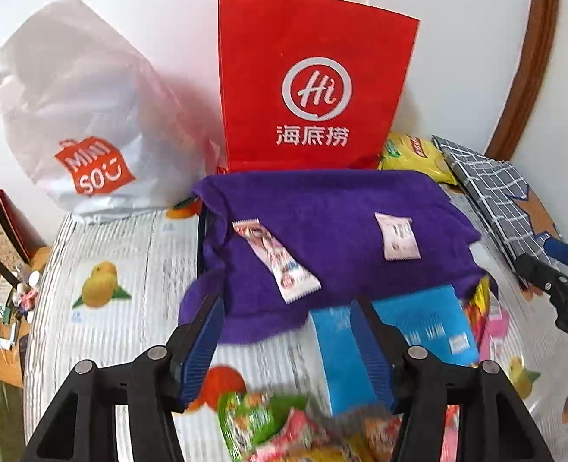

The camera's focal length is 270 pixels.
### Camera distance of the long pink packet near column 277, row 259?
The estimated depth of the long pink packet near column 277, row 259 from the camera is 27.0 centimetres.

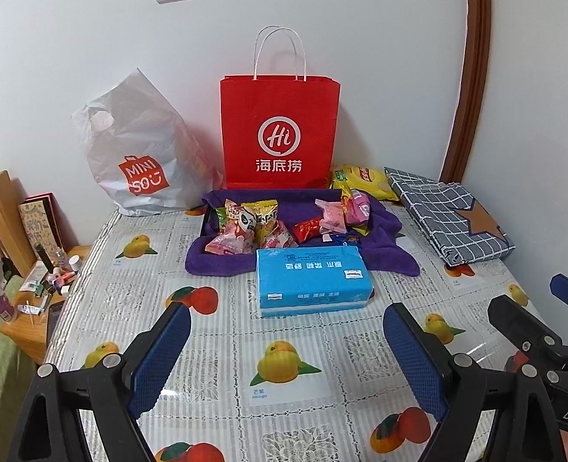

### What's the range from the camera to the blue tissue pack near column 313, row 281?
The distance between the lens and the blue tissue pack near column 313, row 281 is 33.9 centimetres.

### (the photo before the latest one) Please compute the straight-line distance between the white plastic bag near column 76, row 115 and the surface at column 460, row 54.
The segment joining the white plastic bag near column 76, row 115 and the surface at column 460, row 54 has a length of 63.2 centimetres.

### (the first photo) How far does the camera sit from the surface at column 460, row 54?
The surface at column 460, row 54 sits 35.4 centimetres from the camera.

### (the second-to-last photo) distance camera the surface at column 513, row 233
The surface at column 513, row 233 has a depth from the camera of 31.7 centimetres.

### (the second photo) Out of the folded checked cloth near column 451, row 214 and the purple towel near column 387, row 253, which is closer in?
Of the two, the folded checked cloth near column 451, row 214 and the purple towel near column 387, row 253, the one nearest the camera is the purple towel.

